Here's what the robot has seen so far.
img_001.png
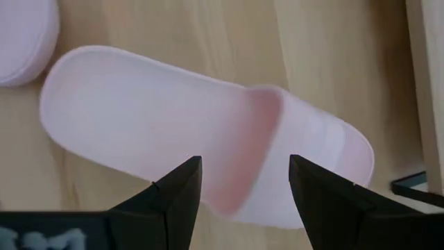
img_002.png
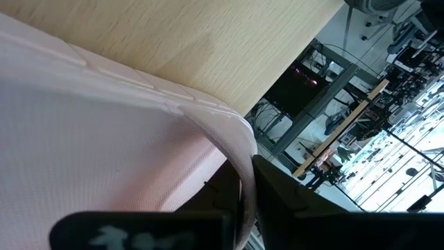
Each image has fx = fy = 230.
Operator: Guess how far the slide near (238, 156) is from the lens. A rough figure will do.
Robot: 4 inches
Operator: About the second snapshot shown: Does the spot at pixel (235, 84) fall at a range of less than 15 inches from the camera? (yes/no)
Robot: yes
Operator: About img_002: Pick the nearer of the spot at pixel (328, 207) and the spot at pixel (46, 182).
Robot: the spot at pixel (328, 207)
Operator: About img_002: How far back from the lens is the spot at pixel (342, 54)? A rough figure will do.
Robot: 130 inches
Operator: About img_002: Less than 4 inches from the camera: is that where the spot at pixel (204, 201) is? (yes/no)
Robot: yes
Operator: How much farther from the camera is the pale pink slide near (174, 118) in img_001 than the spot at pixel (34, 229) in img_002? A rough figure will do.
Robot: 3 inches
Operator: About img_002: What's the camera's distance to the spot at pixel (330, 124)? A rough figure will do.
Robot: 109 inches
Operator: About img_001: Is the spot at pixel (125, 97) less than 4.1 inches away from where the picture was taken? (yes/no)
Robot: no
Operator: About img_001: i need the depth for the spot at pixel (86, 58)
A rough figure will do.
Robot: 6 inches
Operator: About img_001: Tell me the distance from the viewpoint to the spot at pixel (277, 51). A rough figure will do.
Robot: 8 inches
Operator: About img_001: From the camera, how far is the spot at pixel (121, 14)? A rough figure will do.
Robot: 7 inches
